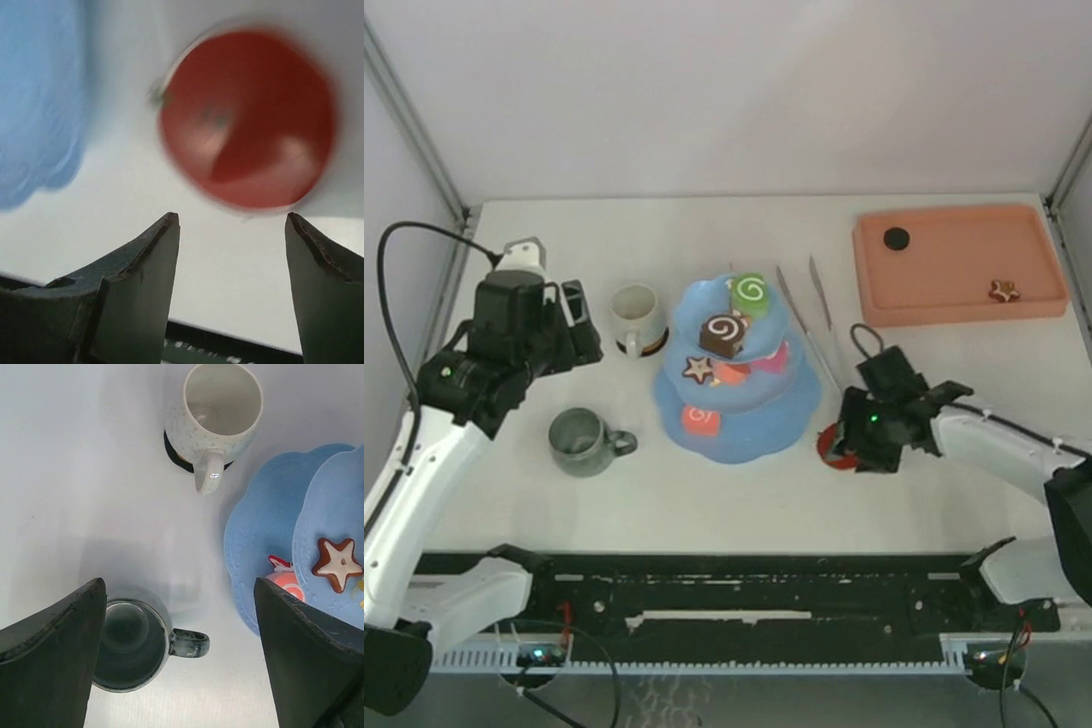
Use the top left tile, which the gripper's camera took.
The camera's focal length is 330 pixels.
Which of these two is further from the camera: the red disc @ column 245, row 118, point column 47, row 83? point column 47, row 83
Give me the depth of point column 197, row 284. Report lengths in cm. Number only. 22.3
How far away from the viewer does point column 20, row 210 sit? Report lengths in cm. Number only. 28.0
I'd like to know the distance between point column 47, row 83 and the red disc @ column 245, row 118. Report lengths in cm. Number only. 10.4
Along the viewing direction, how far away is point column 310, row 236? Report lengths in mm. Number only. 105
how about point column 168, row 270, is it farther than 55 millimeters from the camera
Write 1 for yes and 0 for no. 1
